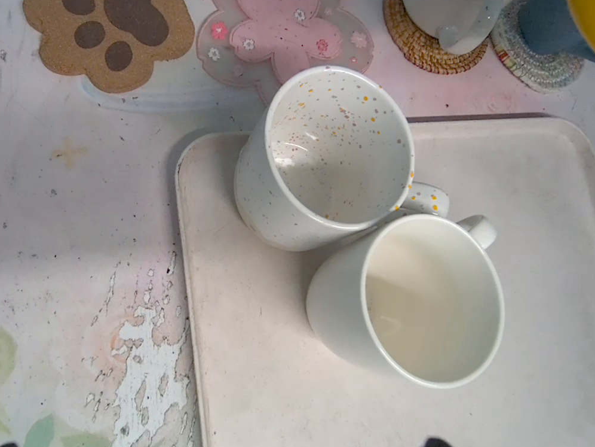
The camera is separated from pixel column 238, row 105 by 12.3 in.
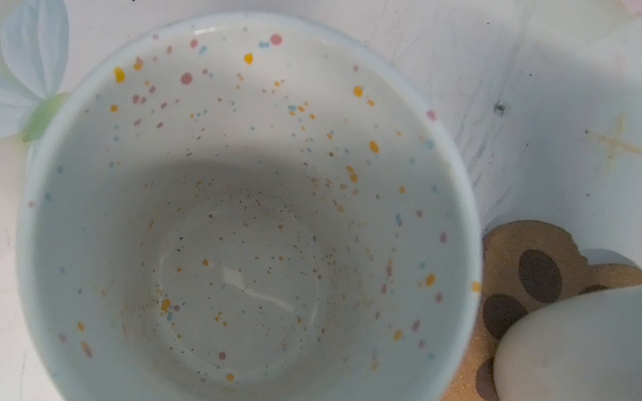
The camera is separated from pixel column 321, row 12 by 8.1 in.
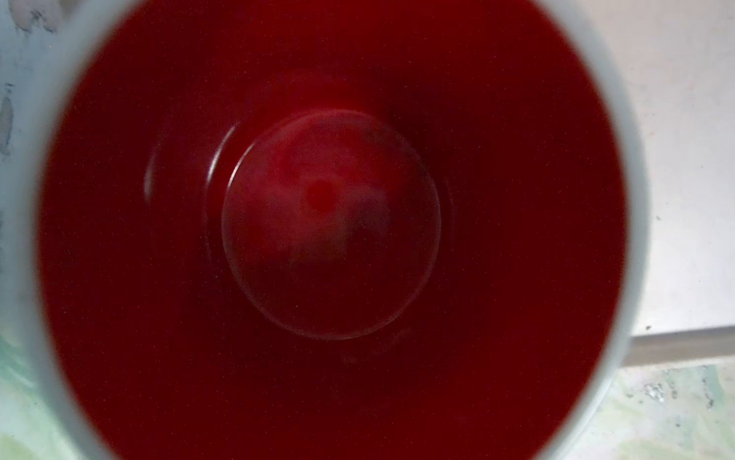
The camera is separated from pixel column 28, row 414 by 5.0 in.
